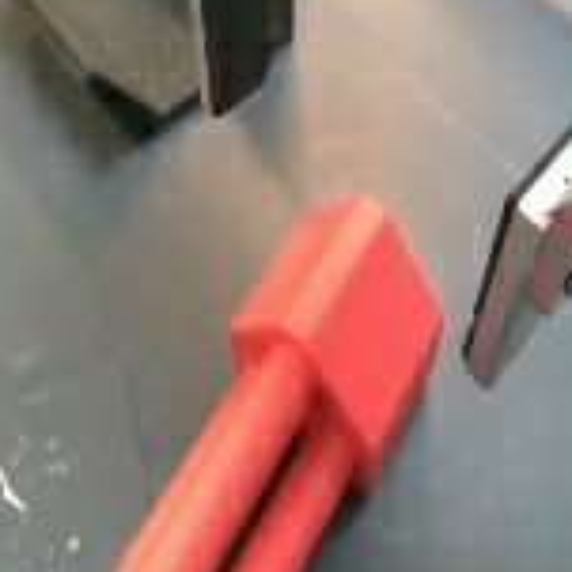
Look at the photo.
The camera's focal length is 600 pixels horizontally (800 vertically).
I want to know how far the spot at x=107, y=539 is from the camera. Answer in cm. Round it.
=> 18 cm
Camera-to-spot at x=111, y=236 range, in cm? Round it.
=> 23 cm
Tell me how far into the scene the spot at x=28, y=1 sits, measured from the camera. Answer in cm. Round it.
=> 24 cm
Depth of the spot at x=513, y=58 from the viewer, in cm? Round it.
=> 29 cm
Which one is less deep in the scene, the spot at x=236, y=214 or the spot at x=513, y=441?
=> the spot at x=513, y=441
